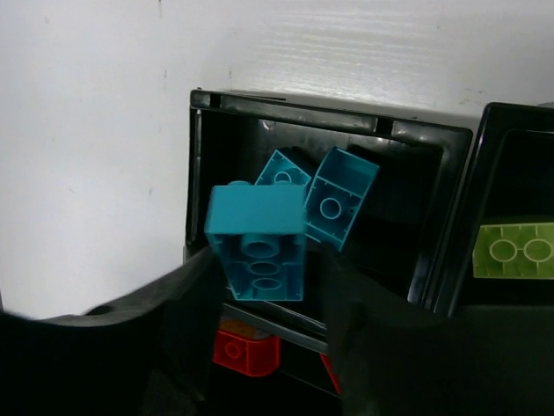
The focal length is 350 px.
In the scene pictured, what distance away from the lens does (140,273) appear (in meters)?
0.362

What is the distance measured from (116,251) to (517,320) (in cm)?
39.1

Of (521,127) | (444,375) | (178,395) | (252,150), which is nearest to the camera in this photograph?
(444,375)

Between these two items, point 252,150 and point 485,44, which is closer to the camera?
point 485,44

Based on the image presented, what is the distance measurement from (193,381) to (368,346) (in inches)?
2.37

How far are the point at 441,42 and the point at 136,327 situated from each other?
0.216 metres

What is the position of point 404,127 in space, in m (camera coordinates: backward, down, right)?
(-0.145, -0.034, 0.054)

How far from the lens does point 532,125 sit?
0.125 meters

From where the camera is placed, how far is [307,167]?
23.1 cm

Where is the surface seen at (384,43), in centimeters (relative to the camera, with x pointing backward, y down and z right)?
(-21.0, -10.2, 6.7)

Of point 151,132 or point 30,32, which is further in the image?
point 30,32

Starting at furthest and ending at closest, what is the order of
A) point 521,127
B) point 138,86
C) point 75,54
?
point 75,54
point 138,86
point 521,127

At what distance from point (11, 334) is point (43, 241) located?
1.536 ft

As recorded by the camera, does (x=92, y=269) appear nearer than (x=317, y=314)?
No

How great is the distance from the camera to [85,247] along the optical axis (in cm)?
39.3

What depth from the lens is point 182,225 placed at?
0.320m

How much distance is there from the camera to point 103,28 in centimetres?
30.5

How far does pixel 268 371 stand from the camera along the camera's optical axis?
0.269 m

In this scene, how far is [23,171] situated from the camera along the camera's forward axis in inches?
16.16

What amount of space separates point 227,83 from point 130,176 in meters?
0.140

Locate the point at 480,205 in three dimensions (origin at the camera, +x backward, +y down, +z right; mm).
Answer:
(-138, -1, 83)

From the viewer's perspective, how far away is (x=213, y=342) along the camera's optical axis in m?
0.125

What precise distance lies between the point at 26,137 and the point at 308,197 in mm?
359
